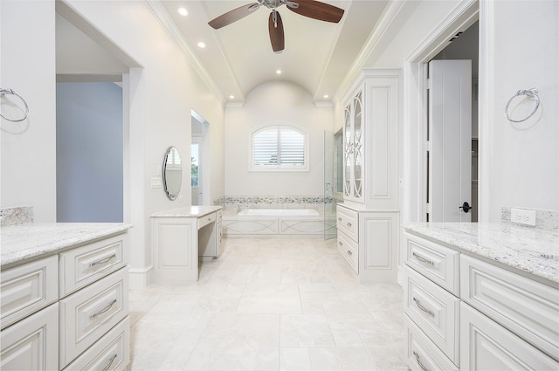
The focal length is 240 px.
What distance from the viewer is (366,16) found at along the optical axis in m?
2.64

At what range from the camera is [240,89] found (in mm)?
5043

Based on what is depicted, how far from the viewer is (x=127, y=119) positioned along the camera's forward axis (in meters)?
2.58

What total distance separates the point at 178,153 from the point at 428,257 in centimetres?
305

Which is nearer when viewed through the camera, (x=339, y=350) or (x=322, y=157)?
(x=339, y=350)

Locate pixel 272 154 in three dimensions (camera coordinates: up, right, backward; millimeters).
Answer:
(727, -156, -5711)

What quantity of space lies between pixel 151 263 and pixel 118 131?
3.05 meters

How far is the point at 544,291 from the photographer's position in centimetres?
65

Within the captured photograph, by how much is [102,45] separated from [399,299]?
11.5 feet

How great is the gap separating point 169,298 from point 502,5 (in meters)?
3.25

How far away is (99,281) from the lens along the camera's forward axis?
3.52 ft

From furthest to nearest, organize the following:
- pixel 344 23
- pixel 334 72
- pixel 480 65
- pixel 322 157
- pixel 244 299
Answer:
pixel 322 157 > pixel 334 72 > pixel 344 23 > pixel 244 299 > pixel 480 65

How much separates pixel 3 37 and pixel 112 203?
12.0ft

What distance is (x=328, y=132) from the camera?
4395mm

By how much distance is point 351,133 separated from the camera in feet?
10.8

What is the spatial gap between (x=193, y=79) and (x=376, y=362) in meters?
4.03

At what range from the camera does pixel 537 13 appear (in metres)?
1.21

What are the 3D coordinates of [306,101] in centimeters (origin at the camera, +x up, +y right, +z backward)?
(198, 63, -566)

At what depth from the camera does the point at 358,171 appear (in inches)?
120

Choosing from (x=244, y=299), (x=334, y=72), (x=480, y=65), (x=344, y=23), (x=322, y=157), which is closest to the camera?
(x=480, y=65)

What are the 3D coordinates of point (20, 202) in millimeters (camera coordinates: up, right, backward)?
(-93, -1378, -1277)

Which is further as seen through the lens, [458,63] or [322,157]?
[322,157]

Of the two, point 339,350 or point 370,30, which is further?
point 370,30
